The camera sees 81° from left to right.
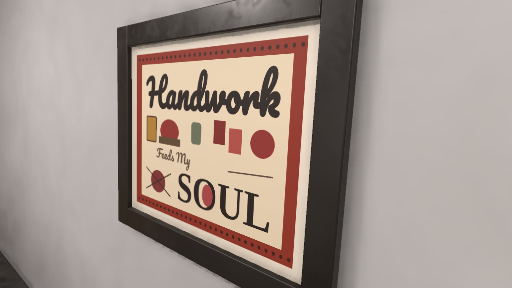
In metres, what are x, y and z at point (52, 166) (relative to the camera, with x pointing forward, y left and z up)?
(1.171, 0.788, -0.087)

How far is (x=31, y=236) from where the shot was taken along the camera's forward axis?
4.606 feet

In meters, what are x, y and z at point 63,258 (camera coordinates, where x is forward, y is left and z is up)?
(1.164, 0.740, -0.440)

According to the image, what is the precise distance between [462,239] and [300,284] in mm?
240

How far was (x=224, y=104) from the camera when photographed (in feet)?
1.829

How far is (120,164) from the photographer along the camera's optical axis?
31.04 inches

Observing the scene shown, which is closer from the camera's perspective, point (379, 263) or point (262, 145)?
point (379, 263)

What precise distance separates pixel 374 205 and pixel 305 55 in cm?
23.5

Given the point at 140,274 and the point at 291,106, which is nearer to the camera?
the point at 291,106

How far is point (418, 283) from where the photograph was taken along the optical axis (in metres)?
0.384

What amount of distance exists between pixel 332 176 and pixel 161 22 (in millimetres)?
482

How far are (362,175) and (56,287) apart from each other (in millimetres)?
1374

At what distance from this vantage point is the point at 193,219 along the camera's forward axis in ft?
2.087

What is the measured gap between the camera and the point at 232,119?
54.8cm

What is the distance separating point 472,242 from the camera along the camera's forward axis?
1.133ft

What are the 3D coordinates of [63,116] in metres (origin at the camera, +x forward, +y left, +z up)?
(1.070, 0.681, 0.097)

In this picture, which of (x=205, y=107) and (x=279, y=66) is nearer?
(x=279, y=66)

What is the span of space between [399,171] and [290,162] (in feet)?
0.515

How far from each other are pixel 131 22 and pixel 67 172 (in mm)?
634

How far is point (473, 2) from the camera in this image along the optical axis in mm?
330

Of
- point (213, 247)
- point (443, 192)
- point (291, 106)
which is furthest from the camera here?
point (213, 247)

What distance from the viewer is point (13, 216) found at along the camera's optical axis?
157.8 centimetres

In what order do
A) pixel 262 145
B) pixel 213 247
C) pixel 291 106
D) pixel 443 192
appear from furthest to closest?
1. pixel 213 247
2. pixel 262 145
3. pixel 291 106
4. pixel 443 192
